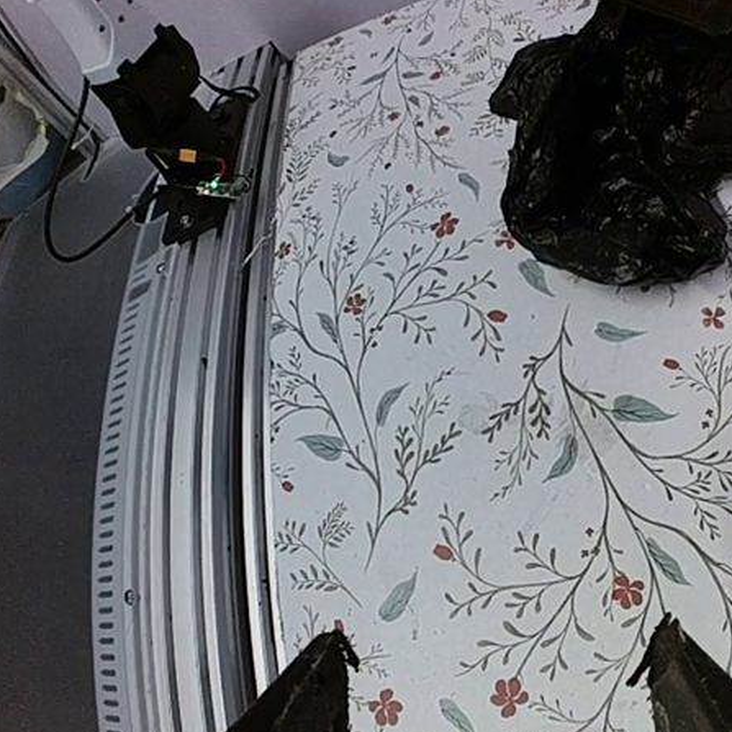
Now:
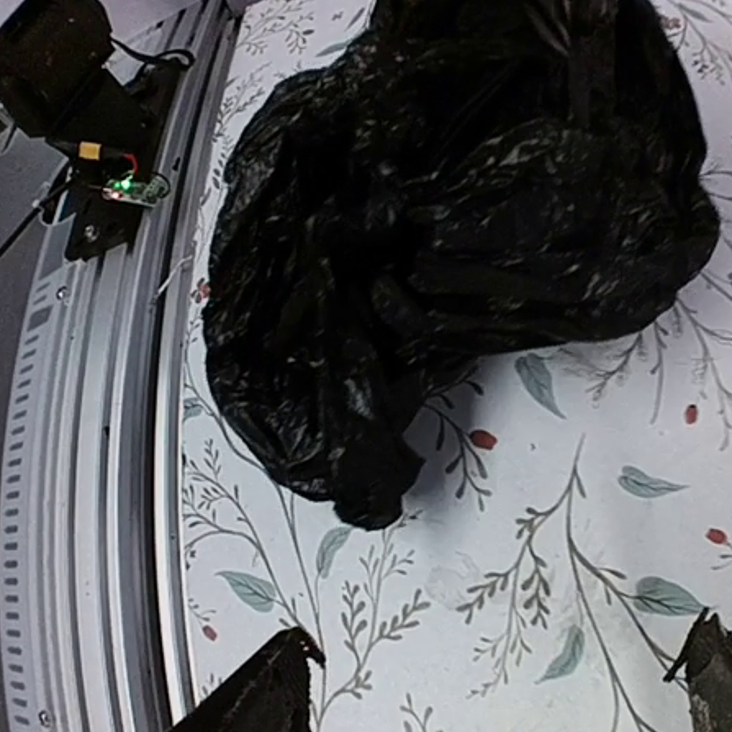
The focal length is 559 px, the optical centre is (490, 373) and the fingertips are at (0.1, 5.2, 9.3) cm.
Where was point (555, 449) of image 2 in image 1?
[549, 316]
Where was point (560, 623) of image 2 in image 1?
[559, 434]
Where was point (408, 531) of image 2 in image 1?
[444, 383]
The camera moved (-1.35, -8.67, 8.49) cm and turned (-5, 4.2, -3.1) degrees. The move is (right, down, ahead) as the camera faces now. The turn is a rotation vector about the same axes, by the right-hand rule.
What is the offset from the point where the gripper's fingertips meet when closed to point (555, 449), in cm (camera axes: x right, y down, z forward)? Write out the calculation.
In image 1: (549, 316)
Lens distortion: small
Without the rotation = (549, 316) rotated by (5, -4.2, 3.1) degrees = (513, 269)
Shift in y = 269 - 449 = -180 px
Pixels from centre = 269 - 373 = -104 px
Depth = (focal length * move down - pixels from centre * move ahead) / shift = (559 * (-8.67) - (-104) * 8.49) / (-180) = (-4846.53 - (-882.96)) / (-180) = -3963.57 / (-180) = 22.0 cm
Right of the camera = (x - centre x) * depth / focal length = (555 - 490) * 22.0 / 559 = 2.6 cm
Down from the camera = (y - centre y) * depth / focal length = (449 - 373) * 22.0 / 559 = 3.0 cm
Offset = (right, down, depth) - fingertips = (2.6, 3.0, 22.0) - (0.1, 5.2, 9.3) = (2.5, -2.2, 12.7) cm
Between the fingers? no
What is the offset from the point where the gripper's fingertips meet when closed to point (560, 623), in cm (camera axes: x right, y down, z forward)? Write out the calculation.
In image 1: (559, 434)
Lens distortion: too large to triangulate
Depth: about 19.5 cm
Right of the camera: about 2.6 cm
Down from the camera: about 9.4 cm
Offset = (right, down, depth) - fingertips = (2.6, 9.4, 19.5) - (0.1, 5.2, 9.3) = (2.5, 4.2, 10.2) cm
Between the fingers? no
